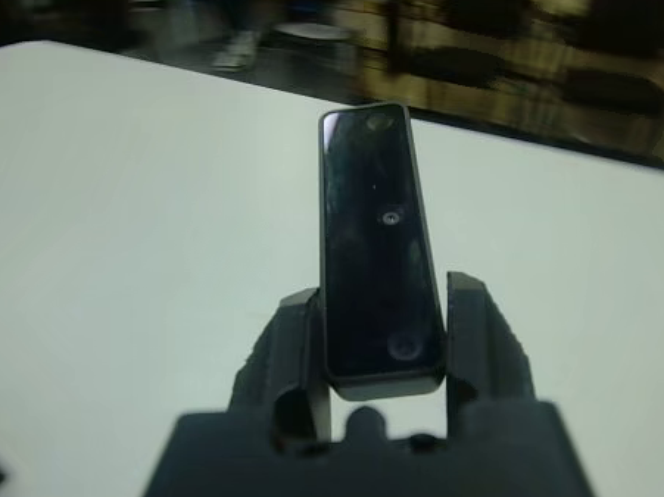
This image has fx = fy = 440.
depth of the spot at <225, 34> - 13 ft
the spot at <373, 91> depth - 9 ft
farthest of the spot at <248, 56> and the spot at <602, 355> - The spot at <248, 56>
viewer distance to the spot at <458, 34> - 8 ft
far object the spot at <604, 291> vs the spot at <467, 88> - The spot at <467, 88>
